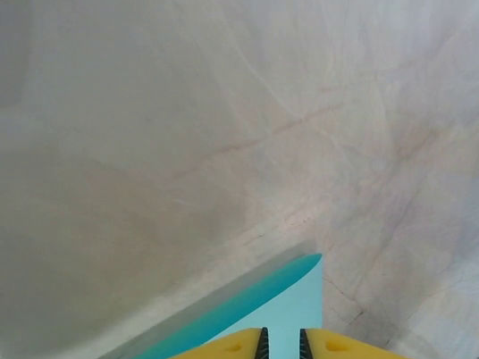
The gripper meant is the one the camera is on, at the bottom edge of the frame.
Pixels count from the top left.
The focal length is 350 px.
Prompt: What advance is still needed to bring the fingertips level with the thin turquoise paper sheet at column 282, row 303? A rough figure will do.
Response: 4 centimetres

